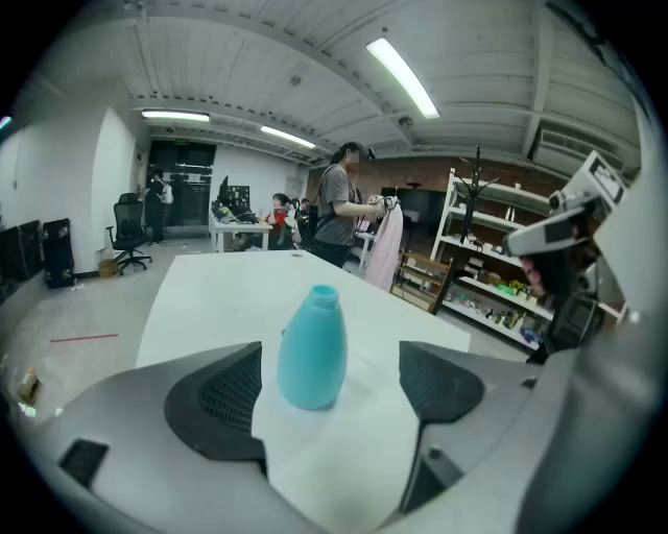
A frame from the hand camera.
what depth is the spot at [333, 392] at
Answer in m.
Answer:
Roughly 0.14 m.
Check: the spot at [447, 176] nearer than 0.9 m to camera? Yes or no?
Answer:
No.
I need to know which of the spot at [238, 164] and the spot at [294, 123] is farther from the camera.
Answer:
The spot at [238, 164].
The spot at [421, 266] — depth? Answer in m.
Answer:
Roughly 2.38 m.
